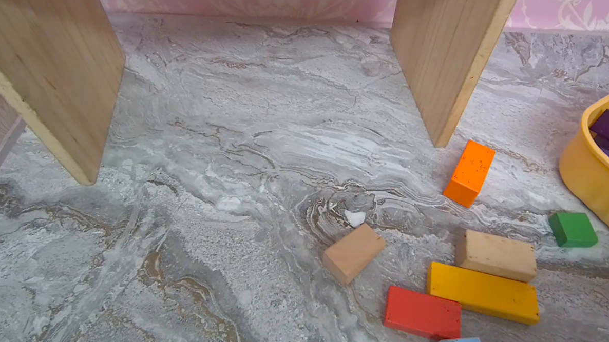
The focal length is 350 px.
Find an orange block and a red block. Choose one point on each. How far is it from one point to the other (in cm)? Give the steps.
Orange block: at (468, 179), depth: about 34.3 cm
Red block: at (420, 314), depth: about 28.5 cm
Difference in the image plane: about 12.2 cm
Depth difference = 34.3 - 28.5 = 5.8 cm
Straight-line distance = sqrt(difference in the image plane^2 + depth difference^2) = sqrt(12.2^2 + 5.8^2) = 13.5 cm
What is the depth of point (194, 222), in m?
0.340
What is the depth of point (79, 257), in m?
0.317
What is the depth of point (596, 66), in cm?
49.6
